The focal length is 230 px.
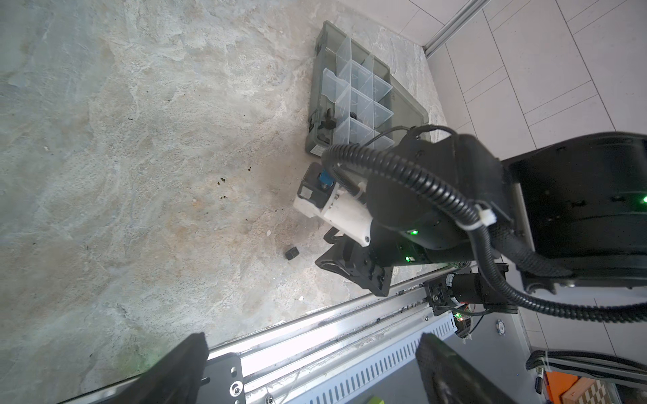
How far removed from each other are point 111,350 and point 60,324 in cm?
5.3

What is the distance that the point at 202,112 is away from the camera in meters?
0.353

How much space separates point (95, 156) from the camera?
27.3 centimetres

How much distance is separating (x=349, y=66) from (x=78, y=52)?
0.452m

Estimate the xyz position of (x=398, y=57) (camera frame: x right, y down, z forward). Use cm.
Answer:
(27.3, -47.2, 72.0)

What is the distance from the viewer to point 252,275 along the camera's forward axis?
0.330 metres

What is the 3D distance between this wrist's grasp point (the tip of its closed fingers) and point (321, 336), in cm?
29.4

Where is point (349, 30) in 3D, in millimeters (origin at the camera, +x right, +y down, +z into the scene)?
(102, -472, 617)

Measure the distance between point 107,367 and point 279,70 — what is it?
19.59 inches

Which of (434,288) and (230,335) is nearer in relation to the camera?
(230,335)

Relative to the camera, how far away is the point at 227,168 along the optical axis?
1.151ft

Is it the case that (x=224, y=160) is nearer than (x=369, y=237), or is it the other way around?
(x=369, y=237)

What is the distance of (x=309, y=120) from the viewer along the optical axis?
0.460 m

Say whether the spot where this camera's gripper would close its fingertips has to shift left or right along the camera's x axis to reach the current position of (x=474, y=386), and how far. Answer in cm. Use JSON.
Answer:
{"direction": "right", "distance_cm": 4.7}

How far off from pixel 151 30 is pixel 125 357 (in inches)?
16.60

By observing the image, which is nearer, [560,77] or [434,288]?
[434,288]

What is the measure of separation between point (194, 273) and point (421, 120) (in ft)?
2.331

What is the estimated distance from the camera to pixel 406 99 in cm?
67.2

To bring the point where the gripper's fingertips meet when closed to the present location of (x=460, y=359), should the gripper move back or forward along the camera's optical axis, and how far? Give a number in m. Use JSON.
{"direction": "back", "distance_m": 0.019}

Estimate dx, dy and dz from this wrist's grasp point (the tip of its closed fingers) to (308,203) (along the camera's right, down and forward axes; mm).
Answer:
(-4, -62, 145)

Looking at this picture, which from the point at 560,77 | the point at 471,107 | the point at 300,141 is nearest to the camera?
the point at 300,141

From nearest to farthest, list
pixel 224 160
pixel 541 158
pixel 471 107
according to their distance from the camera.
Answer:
pixel 541 158
pixel 224 160
pixel 471 107

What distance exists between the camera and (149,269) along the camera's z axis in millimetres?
272

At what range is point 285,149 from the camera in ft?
1.359

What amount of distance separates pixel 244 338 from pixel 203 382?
0.202 ft

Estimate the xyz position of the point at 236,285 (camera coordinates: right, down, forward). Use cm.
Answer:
(-10.6, 9.3, 31.7)

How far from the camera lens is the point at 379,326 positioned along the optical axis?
16.55 inches
